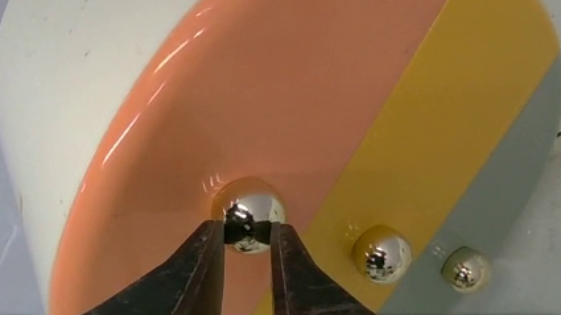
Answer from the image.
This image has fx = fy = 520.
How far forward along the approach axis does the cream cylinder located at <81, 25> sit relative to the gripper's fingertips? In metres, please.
0.066
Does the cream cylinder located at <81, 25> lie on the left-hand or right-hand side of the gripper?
left
